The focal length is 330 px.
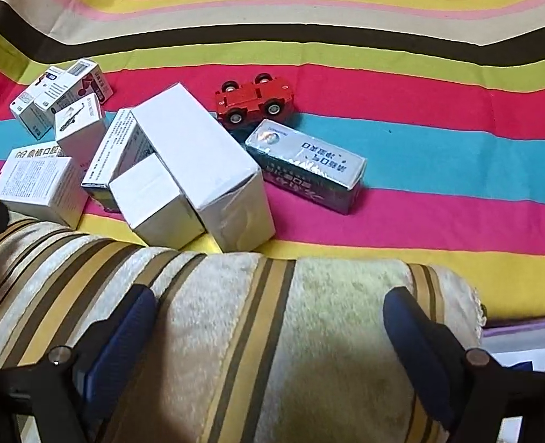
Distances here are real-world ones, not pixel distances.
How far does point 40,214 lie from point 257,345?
18.2 cm

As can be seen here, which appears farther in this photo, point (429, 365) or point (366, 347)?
point (366, 347)

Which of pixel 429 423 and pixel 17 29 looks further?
pixel 17 29

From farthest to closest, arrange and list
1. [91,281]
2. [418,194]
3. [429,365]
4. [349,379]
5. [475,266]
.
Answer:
[418,194] → [475,266] → [91,281] → [349,379] → [429,365]

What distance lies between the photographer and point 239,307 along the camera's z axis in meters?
0.119

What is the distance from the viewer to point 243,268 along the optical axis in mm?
139

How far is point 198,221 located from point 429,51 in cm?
28.0

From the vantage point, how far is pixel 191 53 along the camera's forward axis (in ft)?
0.997

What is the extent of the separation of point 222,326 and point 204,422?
0.036m

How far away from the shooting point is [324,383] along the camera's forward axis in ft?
0.318

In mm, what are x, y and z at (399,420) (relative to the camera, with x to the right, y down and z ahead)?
(42, 66, 89)

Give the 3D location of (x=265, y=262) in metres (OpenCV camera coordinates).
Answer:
(-0.003, 0.018, 0.144)

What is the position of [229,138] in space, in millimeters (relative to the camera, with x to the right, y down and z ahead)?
(-20, -38, 149)

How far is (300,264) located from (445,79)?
0.778 feet

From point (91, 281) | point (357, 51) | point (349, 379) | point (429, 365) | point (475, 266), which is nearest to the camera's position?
point (429, 365)

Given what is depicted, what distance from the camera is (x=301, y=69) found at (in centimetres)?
27.2

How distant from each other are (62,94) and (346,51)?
0.874 ft

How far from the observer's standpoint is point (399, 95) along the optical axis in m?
0.246

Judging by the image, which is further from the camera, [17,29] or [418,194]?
[17,29]

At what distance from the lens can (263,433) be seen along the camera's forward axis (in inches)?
3.37

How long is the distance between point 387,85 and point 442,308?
20.3 centimetres

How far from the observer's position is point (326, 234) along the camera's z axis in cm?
19.4

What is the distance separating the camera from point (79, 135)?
208 millimetres
